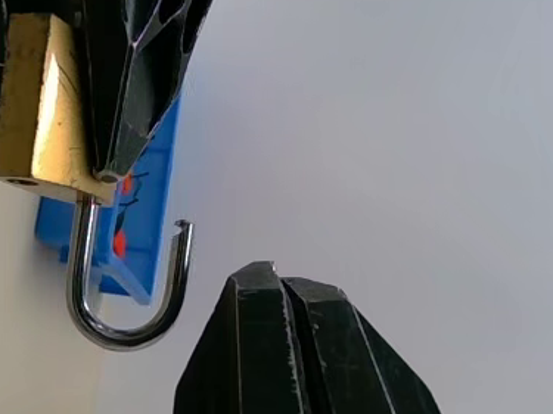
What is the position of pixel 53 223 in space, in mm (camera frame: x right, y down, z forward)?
(-157, 11, 402)

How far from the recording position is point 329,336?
2.82 inches

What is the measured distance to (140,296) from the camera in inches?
21.34

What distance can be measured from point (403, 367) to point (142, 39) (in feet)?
0.205

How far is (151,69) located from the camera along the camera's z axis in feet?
0.317

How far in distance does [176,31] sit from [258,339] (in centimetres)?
5.8

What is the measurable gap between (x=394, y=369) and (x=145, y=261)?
1.781ft

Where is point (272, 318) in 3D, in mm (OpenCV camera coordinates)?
(0, 15, 75)

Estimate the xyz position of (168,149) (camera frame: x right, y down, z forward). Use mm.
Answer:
(-115, -61, 625)

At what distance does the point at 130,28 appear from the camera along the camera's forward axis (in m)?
0.090

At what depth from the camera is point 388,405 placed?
0.063m

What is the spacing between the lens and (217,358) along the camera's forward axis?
7.0cm

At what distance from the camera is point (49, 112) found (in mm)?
87

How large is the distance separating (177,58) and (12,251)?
308 millimetres

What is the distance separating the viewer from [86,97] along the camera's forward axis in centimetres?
9.4

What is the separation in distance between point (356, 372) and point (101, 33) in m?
0.063

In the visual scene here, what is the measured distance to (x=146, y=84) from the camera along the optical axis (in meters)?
0.097
